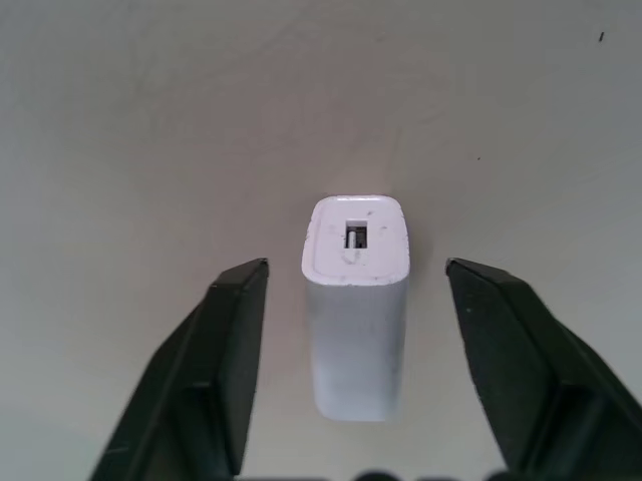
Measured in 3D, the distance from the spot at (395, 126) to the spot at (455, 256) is 4 centimetres.
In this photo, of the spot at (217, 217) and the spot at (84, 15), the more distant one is the spot at (217, 217).
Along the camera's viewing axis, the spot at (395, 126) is 10 centimetres out.
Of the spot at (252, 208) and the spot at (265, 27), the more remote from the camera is the spot at (252, 208).
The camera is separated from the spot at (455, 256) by 12 centimetres.
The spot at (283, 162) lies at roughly 10 centimetres from the camera.
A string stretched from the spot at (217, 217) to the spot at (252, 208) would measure 1 centimetre.
